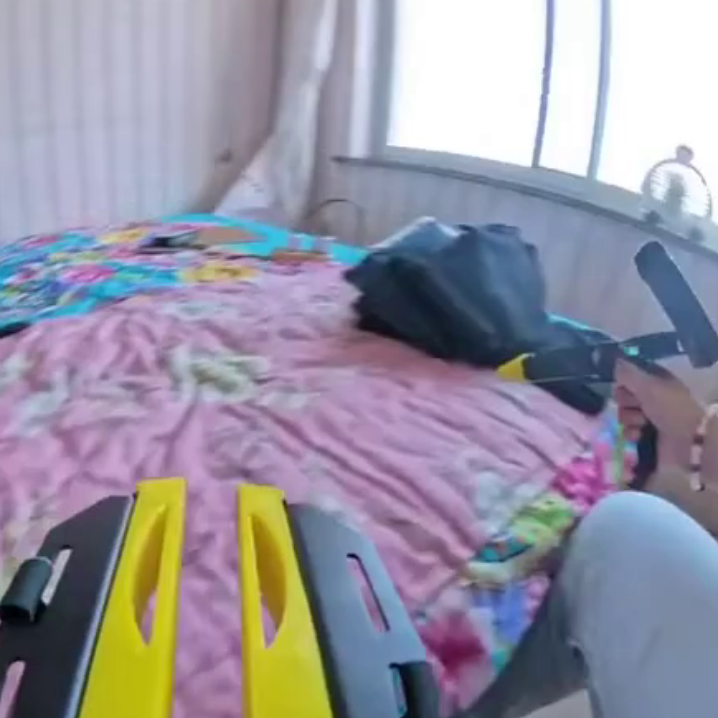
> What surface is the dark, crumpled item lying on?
It is lying on a bed covered with a pink floral bedspread.
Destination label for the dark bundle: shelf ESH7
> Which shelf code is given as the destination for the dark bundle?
ESH7
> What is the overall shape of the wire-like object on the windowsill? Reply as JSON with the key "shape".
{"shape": "round"}
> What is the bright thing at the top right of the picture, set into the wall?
A window
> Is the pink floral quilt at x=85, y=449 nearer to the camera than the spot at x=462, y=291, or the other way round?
The pink floral quilt
